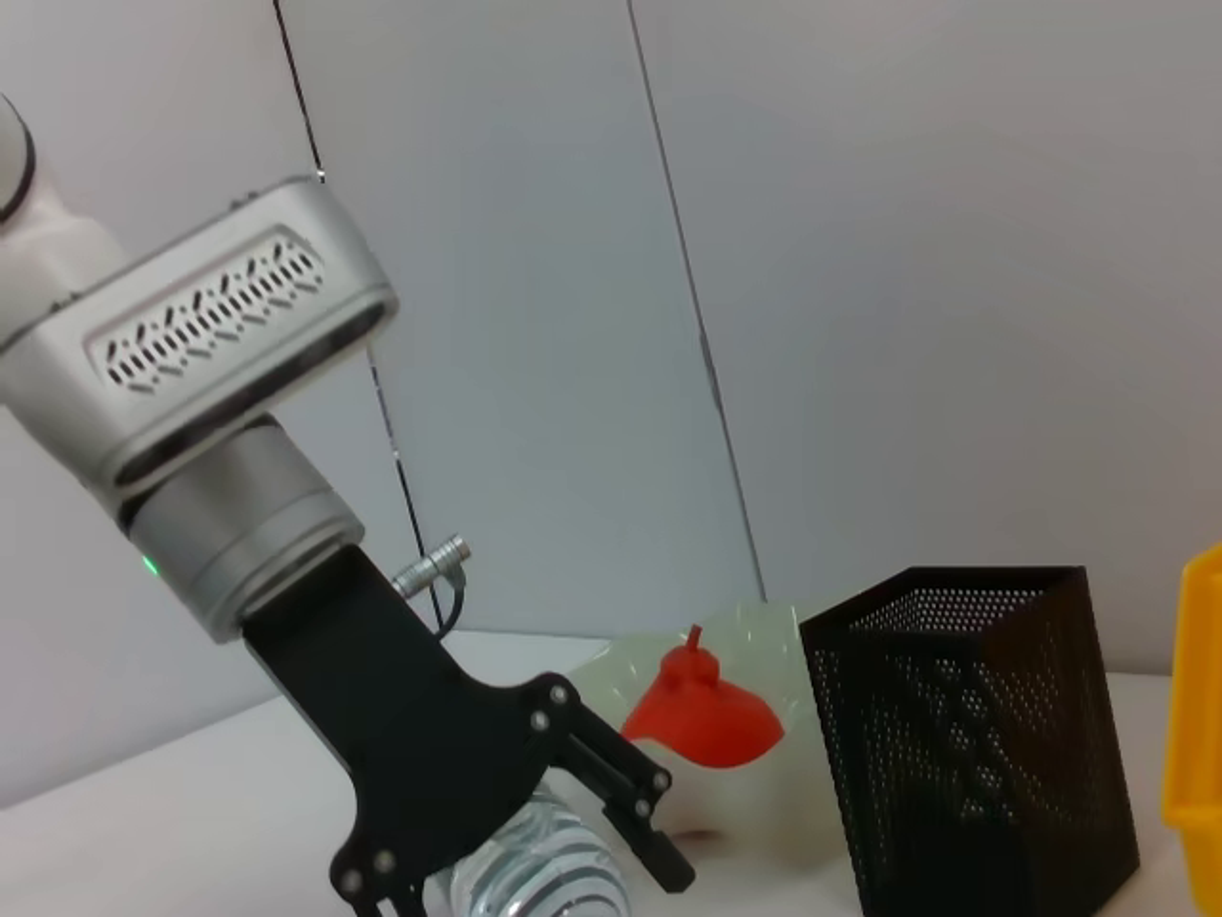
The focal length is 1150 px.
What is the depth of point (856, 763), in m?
0.40
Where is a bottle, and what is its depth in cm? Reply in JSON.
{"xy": [545, 868], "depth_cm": 40.1}
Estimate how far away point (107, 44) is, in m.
0.91
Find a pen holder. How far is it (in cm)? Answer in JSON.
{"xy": [965, 707], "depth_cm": 36.2}
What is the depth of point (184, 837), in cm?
67.2
